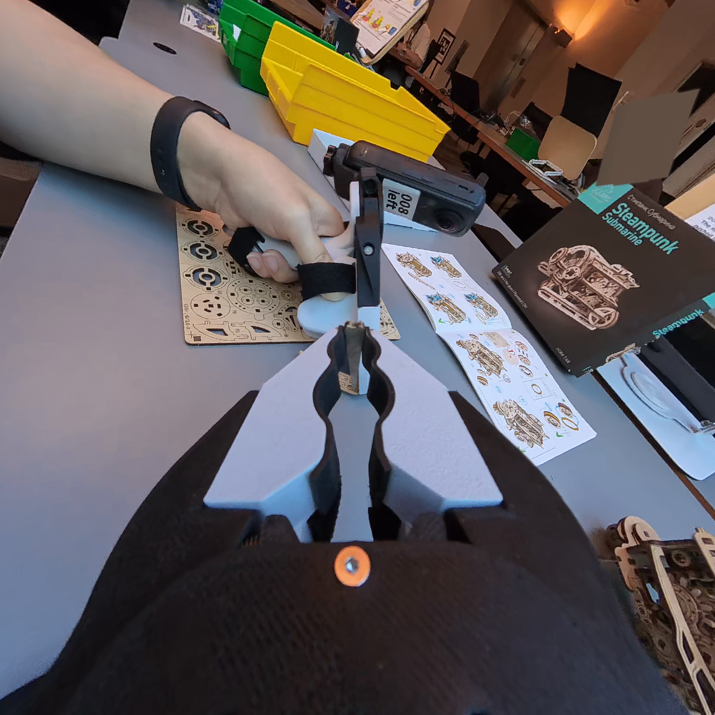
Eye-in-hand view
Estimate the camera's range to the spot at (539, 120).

Approximately 2688 mm

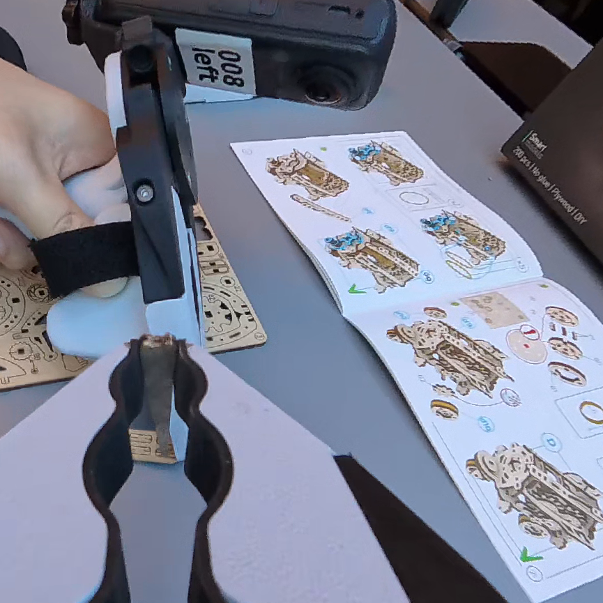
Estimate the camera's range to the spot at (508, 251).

Approximately 382 mm

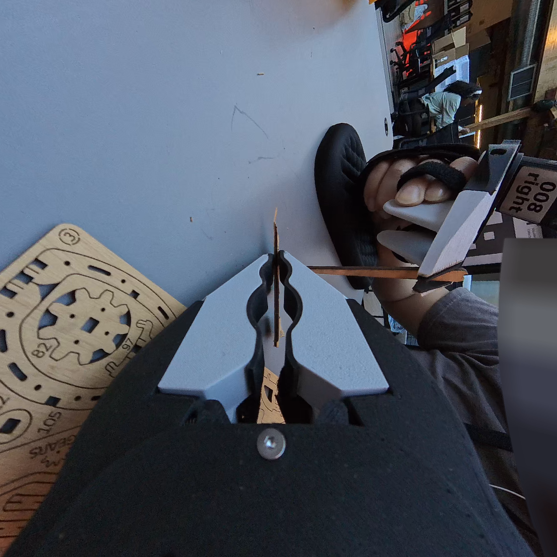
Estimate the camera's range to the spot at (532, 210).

Approximately 197 mm

